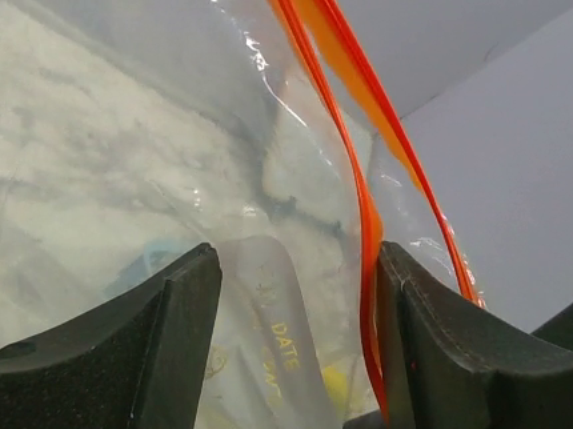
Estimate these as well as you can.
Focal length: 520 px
Operator: I need the actual distance from the spot at pixel (520,141) to the spot at pixel (468,111), not the on-screen one. [millimeters] No need to be exact.
Robot: Just about 116mm.
Operator: I need to know which is nearer the camera, the spot at pixel (149,349) or the spot at pixel (520,141).
Robot: the spot at pixel (149,349)
Operator: Quick one: depth of the spot at pixel (77,397)? [millimeters] No need to be exact.
Robot: I'd say 64mm.
Operator: Find the distance between the spot at pixel (197,356) and the camera. [millimeters] No need to be exact.
Robot: Close to 120mm.
Operator: What distance separates the spot at pixel (445,332) from the camera? [millimeters] No need to be exact.
Robot: The spot at pixel (445,332) sits about 82mm away.
Operator: how far apart the spot at pixel (197,356) and the spot at pixel (445,332)
[millimeters] No need to be exact.
Robot: Around 60mm, point to point.
Operator: Give me the depth of the spot at pixel (468,111). [millimeters] No need to be exact.
Robot: 938mm from the camera.
Operator: Give me the direct distance from the spot at pixel (149,349) to the spot at pixel (77,397). [millimeters] No need to be exact.
Robot: About 26mm apart.
